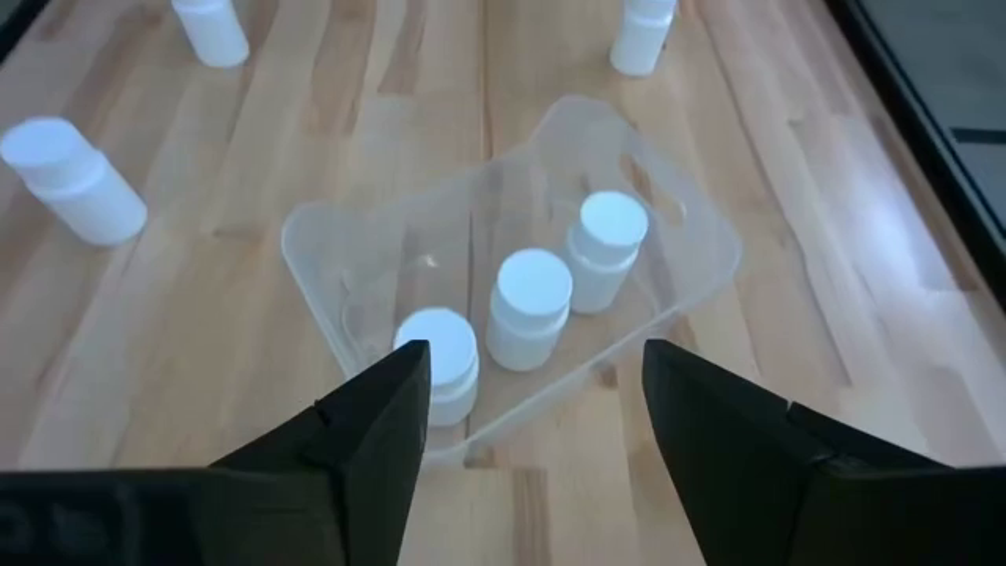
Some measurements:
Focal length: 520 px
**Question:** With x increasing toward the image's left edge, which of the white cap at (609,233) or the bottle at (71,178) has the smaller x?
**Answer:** the white cap

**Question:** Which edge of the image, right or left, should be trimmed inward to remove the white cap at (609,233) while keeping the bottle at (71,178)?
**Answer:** right

